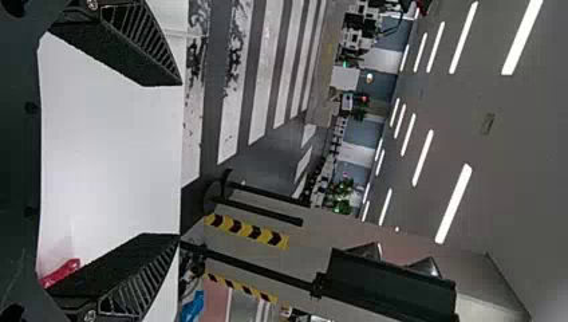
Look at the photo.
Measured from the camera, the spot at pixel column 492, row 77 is 379.9 cm away.
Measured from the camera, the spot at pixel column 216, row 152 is 260.6 cm away.
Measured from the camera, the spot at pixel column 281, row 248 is 259.9 cm away.
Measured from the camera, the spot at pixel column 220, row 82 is 236.4 cm away.
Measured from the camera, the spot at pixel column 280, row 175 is 554.7 cm away.
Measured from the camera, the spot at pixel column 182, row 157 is 209.4 cm away.
